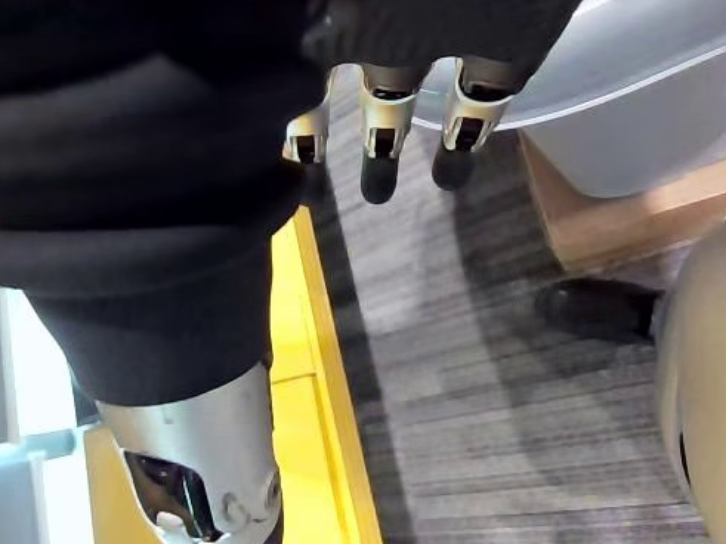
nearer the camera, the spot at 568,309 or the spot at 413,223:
spot at 568,309
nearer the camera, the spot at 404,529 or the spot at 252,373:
spot at 252,373
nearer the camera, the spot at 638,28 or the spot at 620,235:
spot at 638,28
